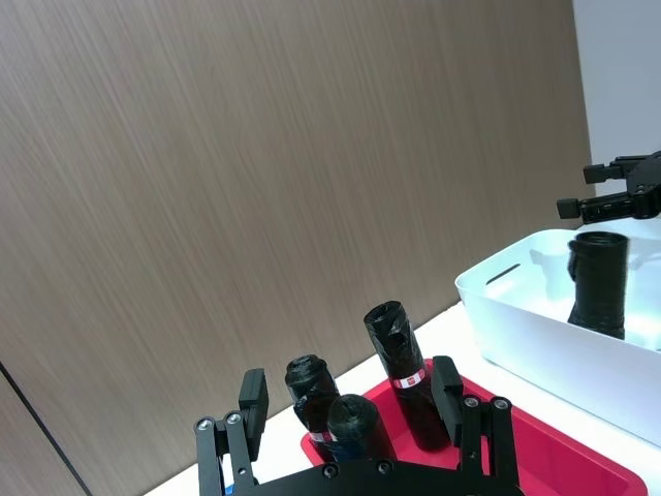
Query: What's the range from the camera to the surface at 48,283? (Unit: cm)
Result: 43.4 cm
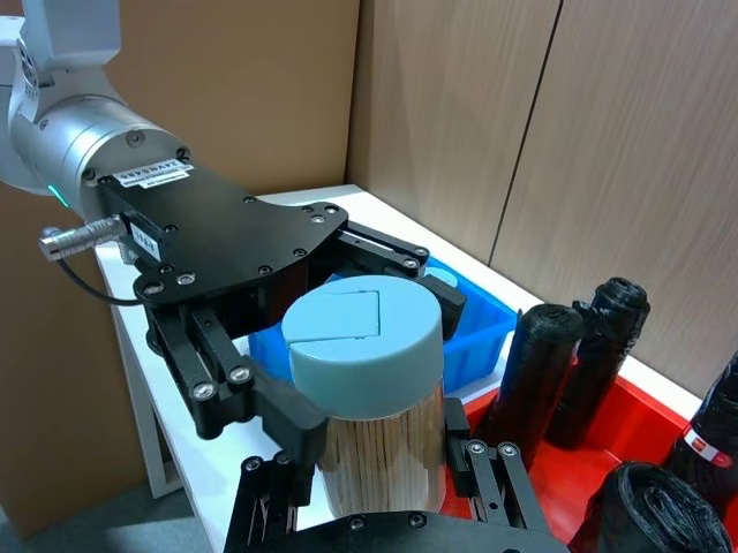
Query: What's the range from the camera to the surface at 272,46? (Unit: cm)
Result: 73.1 cm
